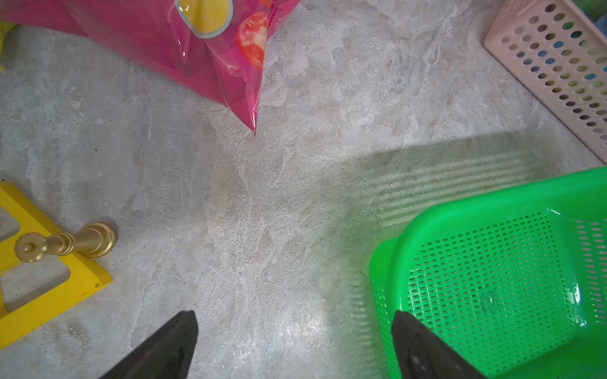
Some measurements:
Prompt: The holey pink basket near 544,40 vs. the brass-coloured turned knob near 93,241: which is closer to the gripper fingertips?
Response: The brass-coloured turned knob

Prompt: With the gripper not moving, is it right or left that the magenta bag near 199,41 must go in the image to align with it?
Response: Right

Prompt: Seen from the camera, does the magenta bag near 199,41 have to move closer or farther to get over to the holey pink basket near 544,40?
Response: Farther

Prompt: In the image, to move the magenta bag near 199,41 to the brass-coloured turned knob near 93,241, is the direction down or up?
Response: Down

